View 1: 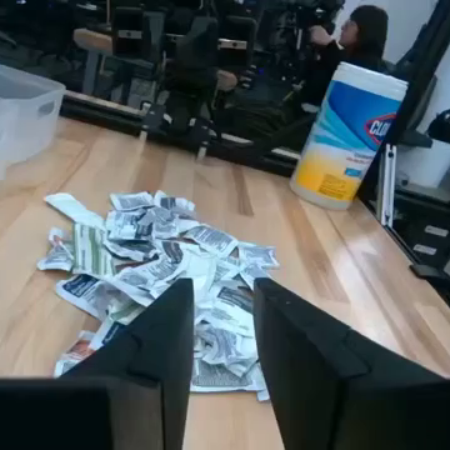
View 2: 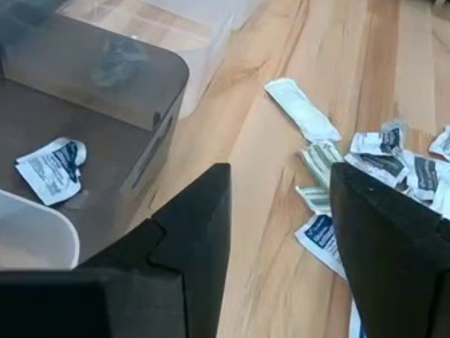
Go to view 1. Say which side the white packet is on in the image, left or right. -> left
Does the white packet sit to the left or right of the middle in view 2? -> right
